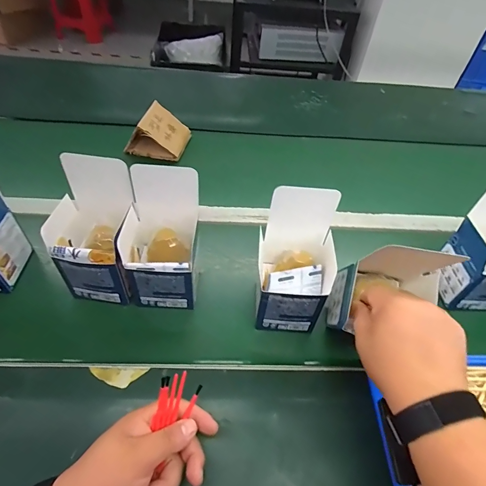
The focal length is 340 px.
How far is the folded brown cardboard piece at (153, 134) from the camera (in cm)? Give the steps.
Edges: (156, 100), (128, 153)
Physical size: about 12.7 cm
Size in the image = sqrt((156 - 128)^2 + (153 - 100)^2) = 60 px
Depth = focal length * physical size / size in the image = 340 * 12.7 / 60 = 72.0 cm
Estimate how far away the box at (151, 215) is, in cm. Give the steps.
Edges: (160, 165), (153, 307)
Physical size: about 18.7 cm
Size in the image = sqrt((160 - 153)^2 + (307 - 165)^2) = 142 px
Depth = focal length * physical size / size in the image = 340 * 18.7 / 142 = 44.8 cm
